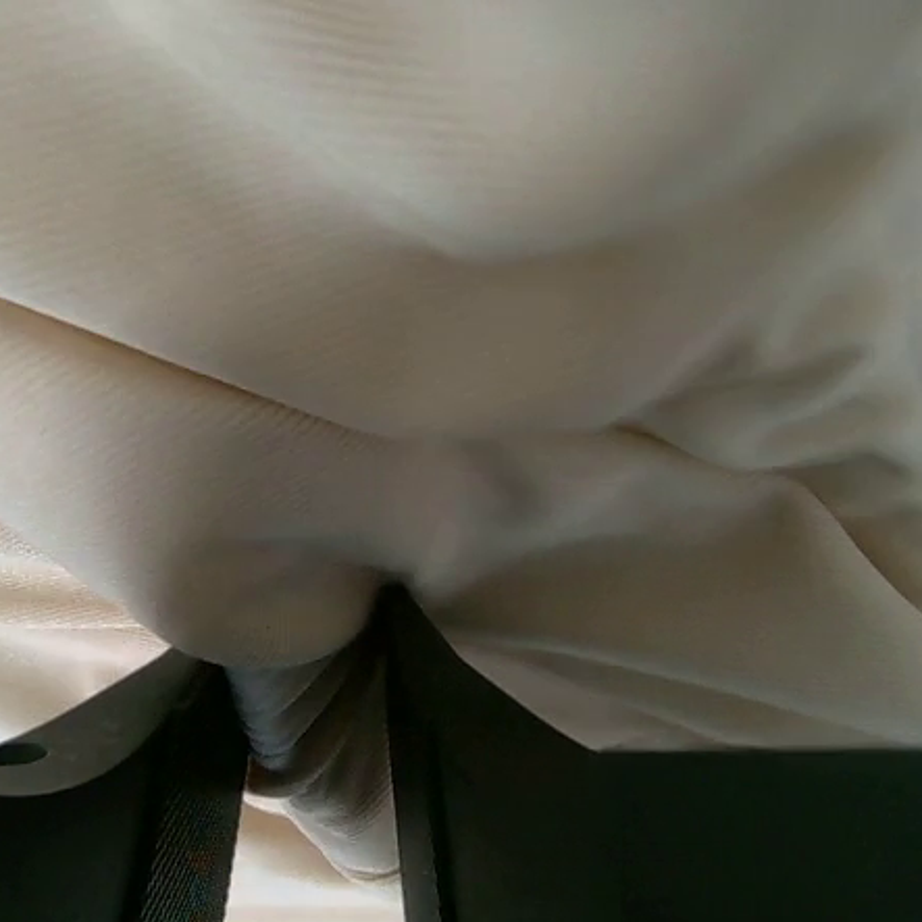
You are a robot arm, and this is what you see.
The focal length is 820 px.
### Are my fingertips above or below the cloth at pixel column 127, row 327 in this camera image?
below

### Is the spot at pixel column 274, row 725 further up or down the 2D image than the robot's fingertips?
down

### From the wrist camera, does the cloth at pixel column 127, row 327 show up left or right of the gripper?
left

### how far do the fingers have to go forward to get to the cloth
0.013 m

